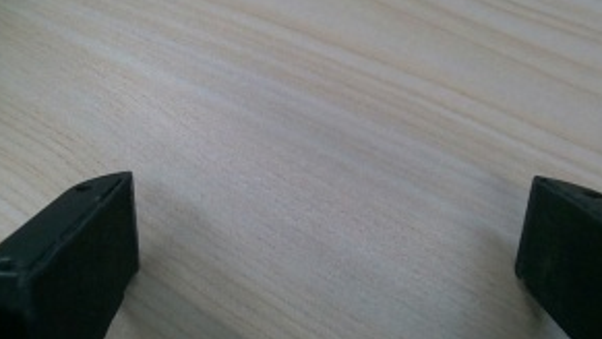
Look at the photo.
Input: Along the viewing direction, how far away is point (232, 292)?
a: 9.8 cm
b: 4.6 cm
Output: a
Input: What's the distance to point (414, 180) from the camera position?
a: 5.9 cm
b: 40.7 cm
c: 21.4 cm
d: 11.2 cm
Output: d
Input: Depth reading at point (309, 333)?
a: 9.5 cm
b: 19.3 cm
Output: a
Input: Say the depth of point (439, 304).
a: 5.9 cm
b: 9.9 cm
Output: b
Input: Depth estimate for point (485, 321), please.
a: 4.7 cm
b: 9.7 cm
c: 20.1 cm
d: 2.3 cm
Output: b
